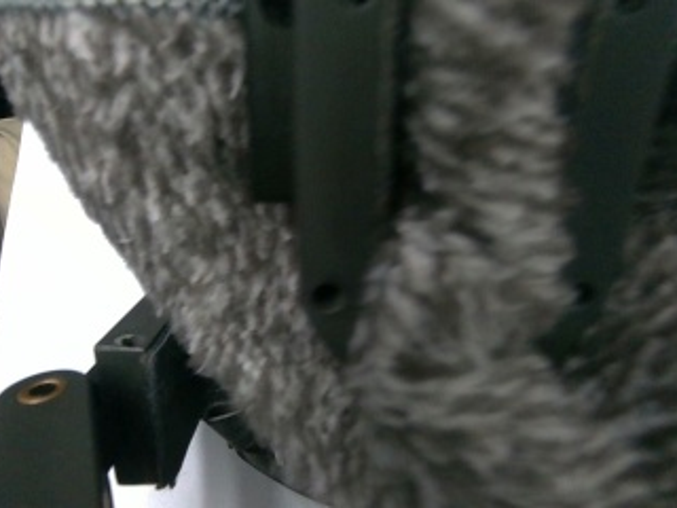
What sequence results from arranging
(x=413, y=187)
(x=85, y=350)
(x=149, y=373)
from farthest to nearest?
(x=85, y=350) > (x=149, y=373) > (x=413, y=187)

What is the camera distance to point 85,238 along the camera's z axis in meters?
0.12

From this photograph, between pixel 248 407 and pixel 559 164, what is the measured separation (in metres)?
0.04

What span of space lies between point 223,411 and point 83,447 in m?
0.03

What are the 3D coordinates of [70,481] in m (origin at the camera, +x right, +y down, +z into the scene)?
(-0.025, 0.021, 0.042)

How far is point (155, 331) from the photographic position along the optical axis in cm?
6.8

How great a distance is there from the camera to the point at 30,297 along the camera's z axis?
112 mm

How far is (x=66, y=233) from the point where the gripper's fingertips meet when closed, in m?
0.08

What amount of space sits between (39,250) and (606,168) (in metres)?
0.13

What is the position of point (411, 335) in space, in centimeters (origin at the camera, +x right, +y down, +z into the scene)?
(0.6, 0.7, 4.0)

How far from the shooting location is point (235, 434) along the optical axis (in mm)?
74

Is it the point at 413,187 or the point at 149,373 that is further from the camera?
the point at 149,373

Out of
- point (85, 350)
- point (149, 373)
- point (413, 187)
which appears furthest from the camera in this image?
point (85, 350)

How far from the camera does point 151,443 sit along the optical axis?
64 millimetres

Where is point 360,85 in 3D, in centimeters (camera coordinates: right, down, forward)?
(0.2, -1.2, 3.4)

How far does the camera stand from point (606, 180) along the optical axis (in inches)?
1.48

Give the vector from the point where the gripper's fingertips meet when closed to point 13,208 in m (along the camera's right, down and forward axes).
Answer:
(-0.095, -0.019, 0.010)

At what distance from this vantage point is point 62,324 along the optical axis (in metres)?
0.11

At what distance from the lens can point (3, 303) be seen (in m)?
0.11

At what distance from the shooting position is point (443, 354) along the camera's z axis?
0.131ft

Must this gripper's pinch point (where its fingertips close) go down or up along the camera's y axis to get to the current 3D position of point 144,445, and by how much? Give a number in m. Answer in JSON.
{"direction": "down", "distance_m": 0.020}

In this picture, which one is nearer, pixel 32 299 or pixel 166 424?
pixel 166 424

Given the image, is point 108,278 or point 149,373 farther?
point 108,278

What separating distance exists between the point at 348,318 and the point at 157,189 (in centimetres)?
2.5

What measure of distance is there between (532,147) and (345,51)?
0.052ft

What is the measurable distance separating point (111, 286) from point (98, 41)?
81mm
